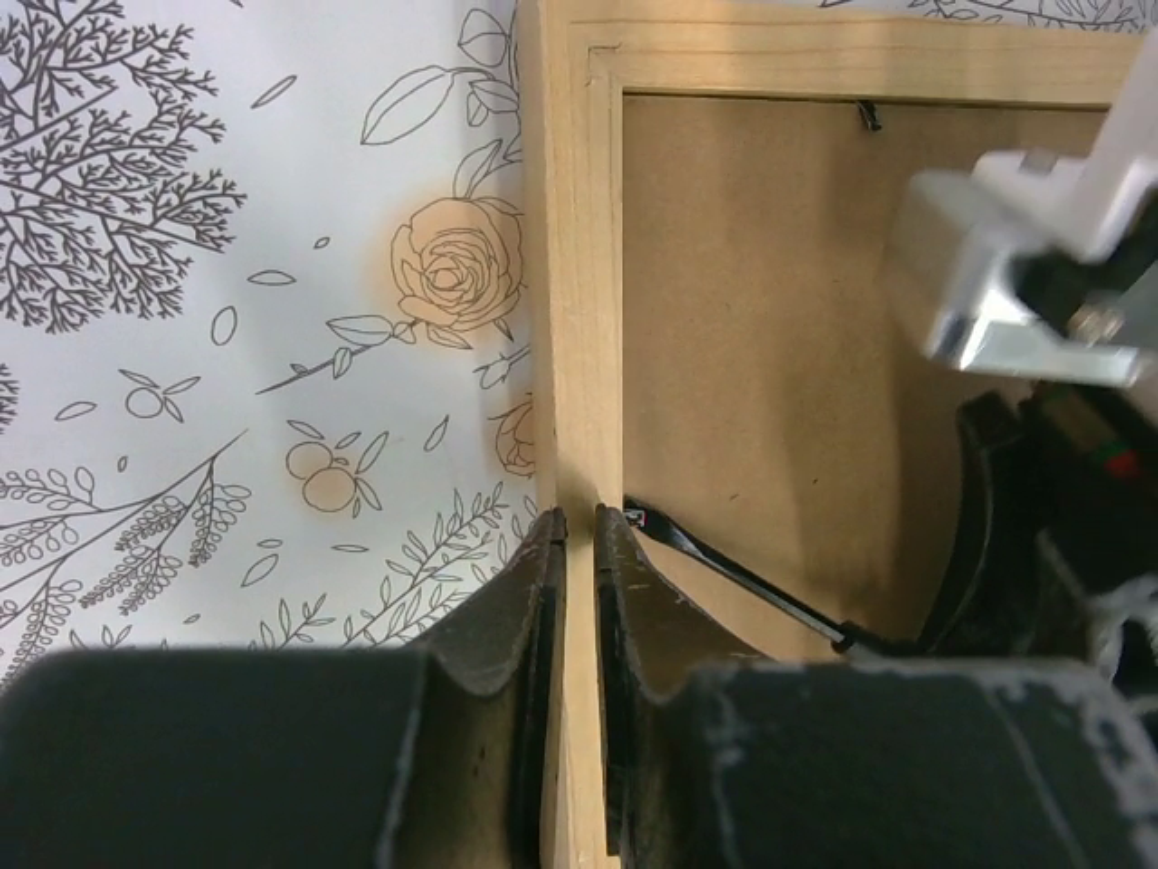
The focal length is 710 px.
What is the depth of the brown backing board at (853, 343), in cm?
18.8
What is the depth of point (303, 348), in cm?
13.5
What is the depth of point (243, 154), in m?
0.122
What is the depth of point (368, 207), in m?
0.132
